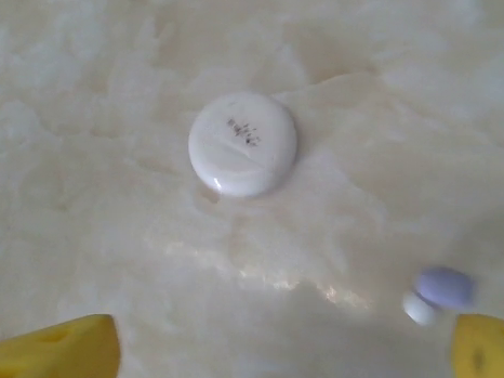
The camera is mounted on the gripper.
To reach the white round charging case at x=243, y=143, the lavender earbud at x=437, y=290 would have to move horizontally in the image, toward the left.
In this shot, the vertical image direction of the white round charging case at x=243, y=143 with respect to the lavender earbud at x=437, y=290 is up.
